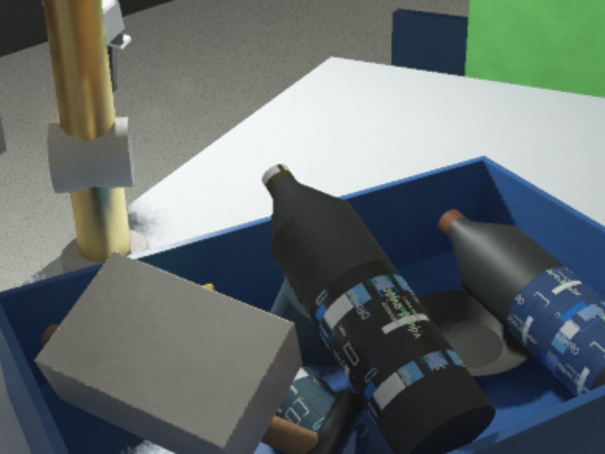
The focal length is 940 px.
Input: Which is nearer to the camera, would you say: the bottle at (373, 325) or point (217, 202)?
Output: The bottle at (373, 325) is the nearer one.
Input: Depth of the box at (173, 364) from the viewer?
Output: The box at (173, 364) sits about 29.2 inches away.
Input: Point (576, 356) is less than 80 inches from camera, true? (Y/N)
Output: Y.
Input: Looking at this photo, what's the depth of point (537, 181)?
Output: The depth is 52.8 inches.
